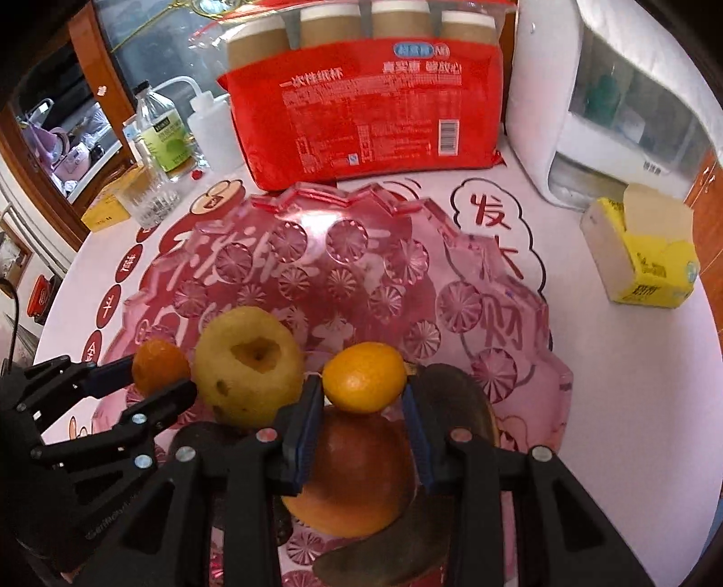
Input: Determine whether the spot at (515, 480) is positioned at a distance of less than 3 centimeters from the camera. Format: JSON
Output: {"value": false}
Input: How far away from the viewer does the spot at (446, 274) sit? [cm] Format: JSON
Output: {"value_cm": 15}
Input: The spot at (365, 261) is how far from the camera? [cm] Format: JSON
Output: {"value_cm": 18}
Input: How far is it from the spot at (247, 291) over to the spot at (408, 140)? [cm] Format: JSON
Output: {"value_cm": 21}
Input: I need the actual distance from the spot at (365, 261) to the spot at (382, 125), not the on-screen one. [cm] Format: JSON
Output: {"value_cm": 15}
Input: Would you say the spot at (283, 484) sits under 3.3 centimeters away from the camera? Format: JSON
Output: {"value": false}
